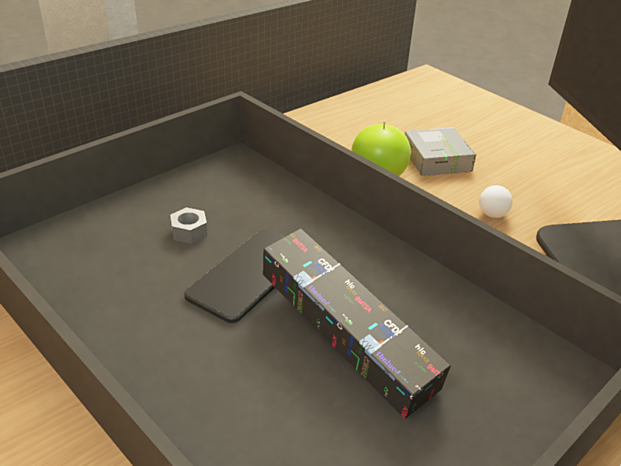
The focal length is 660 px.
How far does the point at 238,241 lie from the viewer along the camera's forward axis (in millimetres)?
759

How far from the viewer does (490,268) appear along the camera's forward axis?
690 millimetres

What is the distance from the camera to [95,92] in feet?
2.812

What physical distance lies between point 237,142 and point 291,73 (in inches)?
7.78

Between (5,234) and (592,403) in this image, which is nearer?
(592,403)

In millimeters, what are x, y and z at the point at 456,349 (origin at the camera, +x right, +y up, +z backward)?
(141, -113, -638)

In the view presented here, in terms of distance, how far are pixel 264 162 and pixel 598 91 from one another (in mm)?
426

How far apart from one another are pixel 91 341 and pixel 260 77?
0.546 m

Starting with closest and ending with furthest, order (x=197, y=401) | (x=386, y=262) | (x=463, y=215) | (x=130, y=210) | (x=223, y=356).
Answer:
(x=197, y=401), (x=223, y=356), (x=463, y=215), (x=386, y=262), (x=130, y=210)

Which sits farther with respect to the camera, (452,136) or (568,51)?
(452,136)

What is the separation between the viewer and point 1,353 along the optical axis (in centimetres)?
61.3

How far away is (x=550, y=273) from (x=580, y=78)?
304mm

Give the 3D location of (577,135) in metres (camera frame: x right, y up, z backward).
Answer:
(0.409, 0.149, -1.010)

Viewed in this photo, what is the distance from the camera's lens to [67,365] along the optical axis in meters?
0.557

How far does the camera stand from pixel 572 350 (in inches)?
25.36

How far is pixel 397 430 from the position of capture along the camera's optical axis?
1.840 feet

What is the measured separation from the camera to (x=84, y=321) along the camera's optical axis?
2.124ft
